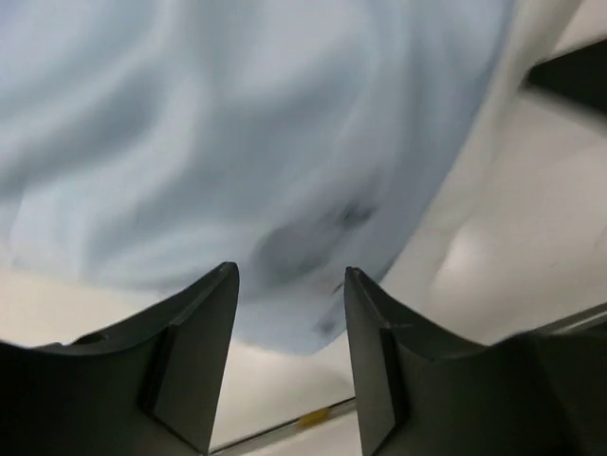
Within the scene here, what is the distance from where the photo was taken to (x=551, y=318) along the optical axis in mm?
383

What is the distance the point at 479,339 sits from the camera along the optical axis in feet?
1.268

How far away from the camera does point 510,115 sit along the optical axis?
344 mm

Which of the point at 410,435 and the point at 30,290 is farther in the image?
the point at 30,290

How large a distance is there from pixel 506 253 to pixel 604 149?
131 mm

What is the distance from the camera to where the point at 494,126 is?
1.133ft

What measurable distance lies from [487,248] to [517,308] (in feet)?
0.242

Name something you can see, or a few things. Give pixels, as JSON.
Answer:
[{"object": "pillowcase", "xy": [237, 142]}]

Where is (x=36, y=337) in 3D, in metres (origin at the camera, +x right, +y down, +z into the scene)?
(-0.276, 0.109, 0.380)

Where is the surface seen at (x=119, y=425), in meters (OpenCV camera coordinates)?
(-0.030, 0.032, 0.060)

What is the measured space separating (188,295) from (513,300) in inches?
14.68

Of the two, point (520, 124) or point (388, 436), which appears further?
point (520, 124)

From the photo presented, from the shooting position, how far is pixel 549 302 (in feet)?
1.246

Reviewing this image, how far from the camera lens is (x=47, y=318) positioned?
0.377 m

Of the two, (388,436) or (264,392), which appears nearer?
(388,436)

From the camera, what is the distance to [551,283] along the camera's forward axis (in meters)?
0.376

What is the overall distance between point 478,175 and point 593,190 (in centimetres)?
11.6

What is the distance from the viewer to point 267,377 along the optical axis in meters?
0.392
